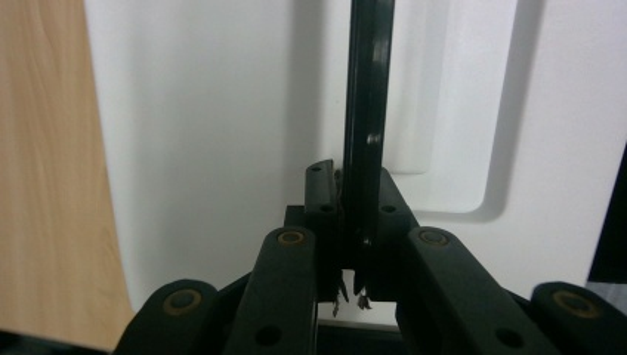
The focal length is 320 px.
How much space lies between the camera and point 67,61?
33.6 centimetres

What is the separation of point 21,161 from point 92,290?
0.172 metres

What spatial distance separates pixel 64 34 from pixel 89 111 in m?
0.080

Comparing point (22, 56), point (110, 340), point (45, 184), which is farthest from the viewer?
point (110, 340)

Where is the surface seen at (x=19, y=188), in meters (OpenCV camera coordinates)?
(-0.345, 0.013, 0.374)

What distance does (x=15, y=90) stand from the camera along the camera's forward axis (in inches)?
13.72

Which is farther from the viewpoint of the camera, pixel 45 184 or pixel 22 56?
pixel 45 184

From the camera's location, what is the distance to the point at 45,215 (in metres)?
0.379

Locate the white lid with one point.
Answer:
[215,133]

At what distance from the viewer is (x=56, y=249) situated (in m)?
0.388

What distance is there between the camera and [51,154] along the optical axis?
0.361 meters

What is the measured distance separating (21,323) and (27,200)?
0.172 m

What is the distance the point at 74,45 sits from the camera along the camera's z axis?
1.089 feet

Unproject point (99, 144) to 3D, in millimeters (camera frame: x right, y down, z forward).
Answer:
(-237, -37, 353)

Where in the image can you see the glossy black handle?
(367, 117)

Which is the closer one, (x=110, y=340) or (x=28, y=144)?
(x=28, y=144)

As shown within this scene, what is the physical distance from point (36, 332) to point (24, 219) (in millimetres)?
155

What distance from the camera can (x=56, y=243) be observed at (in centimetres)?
38.6

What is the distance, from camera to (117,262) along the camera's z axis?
383 mm
